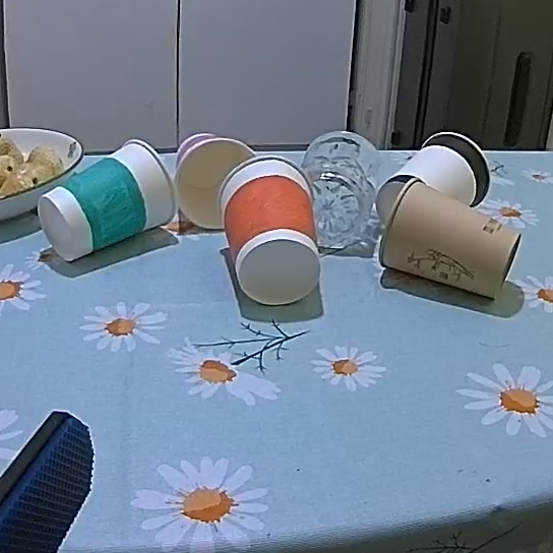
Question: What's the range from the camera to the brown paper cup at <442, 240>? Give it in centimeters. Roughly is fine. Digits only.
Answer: 43

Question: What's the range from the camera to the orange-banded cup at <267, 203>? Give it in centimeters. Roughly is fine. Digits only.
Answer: 42

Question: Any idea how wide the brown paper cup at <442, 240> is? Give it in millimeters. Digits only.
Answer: 58

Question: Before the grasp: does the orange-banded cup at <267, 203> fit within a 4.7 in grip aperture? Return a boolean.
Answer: true

